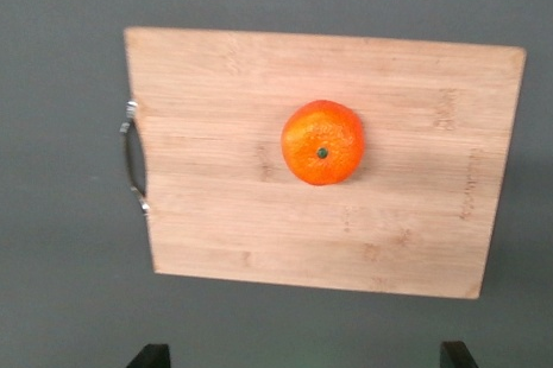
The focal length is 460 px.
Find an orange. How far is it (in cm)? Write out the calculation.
Pixel: (324, 134)
Edges: (322, 100), (322, 184)
Size in pixels = 184 - 100 = 84 px
Real size ≈ 6.7 cm
Distance = focal length * real size / size in pixels = 460 * 6.7 / 84 = 36.7 cm
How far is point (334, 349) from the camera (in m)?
0.505
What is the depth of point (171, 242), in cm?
46.3
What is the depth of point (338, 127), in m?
0.354
